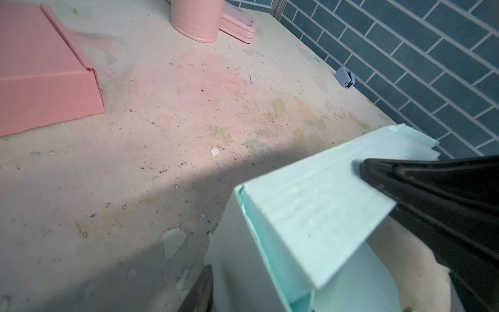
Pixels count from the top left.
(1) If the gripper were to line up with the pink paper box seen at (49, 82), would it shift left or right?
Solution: Left
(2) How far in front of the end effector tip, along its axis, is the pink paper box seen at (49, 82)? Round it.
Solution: About 4 inches
